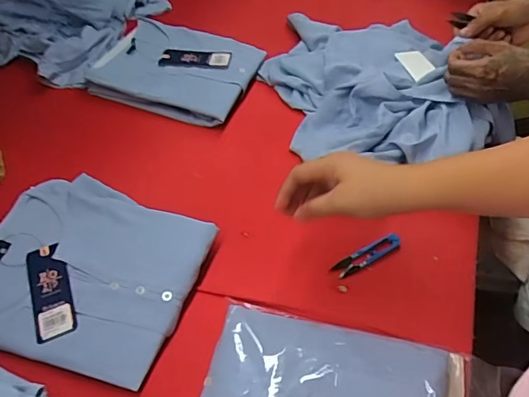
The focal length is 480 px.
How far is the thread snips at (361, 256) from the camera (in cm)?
61.9
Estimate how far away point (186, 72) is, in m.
0.81
